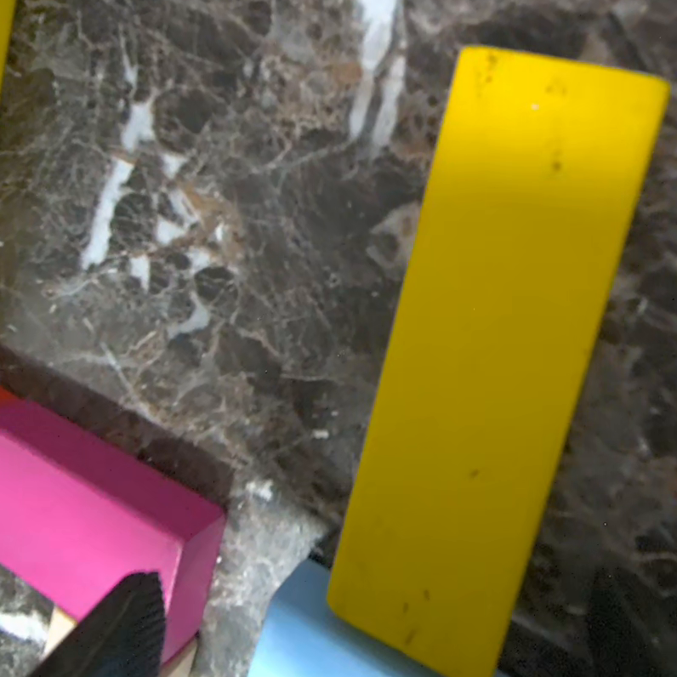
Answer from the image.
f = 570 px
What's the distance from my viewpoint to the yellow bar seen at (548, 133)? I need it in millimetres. About 82 millimetres.
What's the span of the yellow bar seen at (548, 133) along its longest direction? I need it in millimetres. 90 millimetres, roughly.
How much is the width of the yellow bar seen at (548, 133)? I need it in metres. Just about 0.029 metres.
